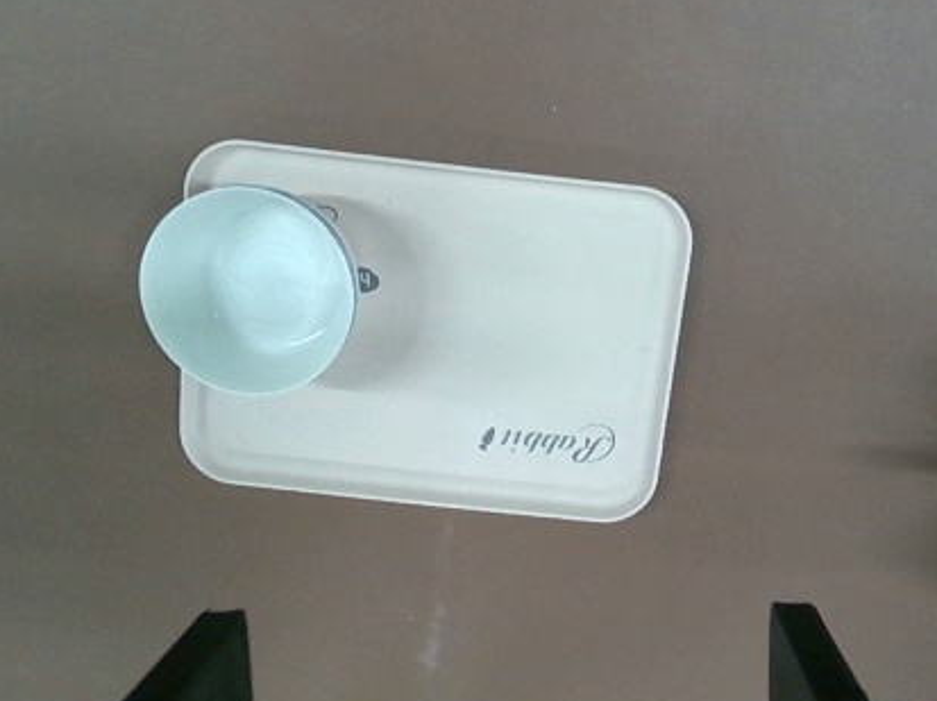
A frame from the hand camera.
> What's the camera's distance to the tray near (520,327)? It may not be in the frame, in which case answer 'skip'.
Roughly 550mm from the viewpoint.
